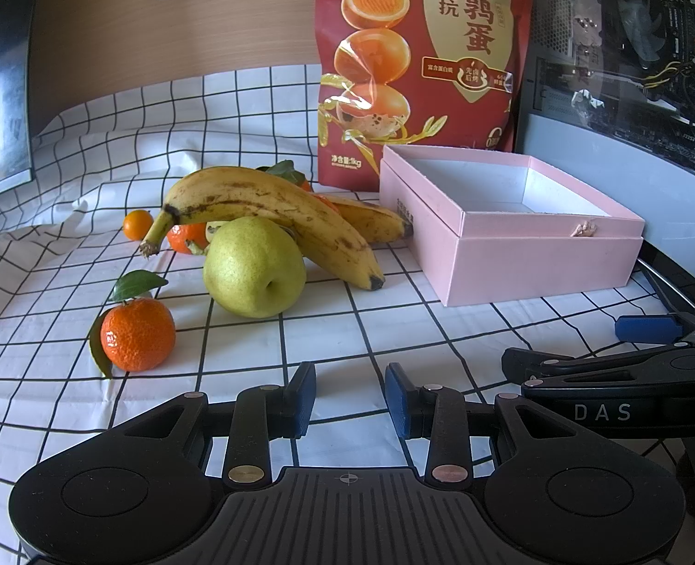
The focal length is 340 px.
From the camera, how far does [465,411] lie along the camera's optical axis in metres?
0.085

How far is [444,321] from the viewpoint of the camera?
0.210 m

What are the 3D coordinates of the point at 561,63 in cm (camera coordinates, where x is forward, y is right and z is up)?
(34.1, 29.9, 30.9)

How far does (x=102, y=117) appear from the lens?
1.204ft

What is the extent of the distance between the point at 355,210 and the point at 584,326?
7.78 inches

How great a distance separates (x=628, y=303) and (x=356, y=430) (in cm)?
25.5

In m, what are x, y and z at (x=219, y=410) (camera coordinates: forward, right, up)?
(0.089, -0.037, -0.036)

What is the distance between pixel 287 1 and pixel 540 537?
531 millimetres

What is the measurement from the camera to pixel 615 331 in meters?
0.196

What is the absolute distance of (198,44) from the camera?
355 mm

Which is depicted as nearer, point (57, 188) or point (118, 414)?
point (118, 414)

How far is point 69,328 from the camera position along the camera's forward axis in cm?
19.3

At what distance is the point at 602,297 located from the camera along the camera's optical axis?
0.231m

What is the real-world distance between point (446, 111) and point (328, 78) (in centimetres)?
14.4

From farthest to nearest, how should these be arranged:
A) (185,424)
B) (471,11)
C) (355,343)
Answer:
(471,11) > (355,343) > (185,424)

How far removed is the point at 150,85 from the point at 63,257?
0.866 feet

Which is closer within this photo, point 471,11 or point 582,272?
point 582,272

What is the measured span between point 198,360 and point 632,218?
353 mm

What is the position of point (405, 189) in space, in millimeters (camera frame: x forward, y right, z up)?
(273, 47, 76)

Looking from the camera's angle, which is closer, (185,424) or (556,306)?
(185,424)

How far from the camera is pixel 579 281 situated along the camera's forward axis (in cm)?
23.0

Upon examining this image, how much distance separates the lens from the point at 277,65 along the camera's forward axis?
39.5 centimetres

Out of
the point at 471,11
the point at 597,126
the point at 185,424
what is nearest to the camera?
the point at 185,424
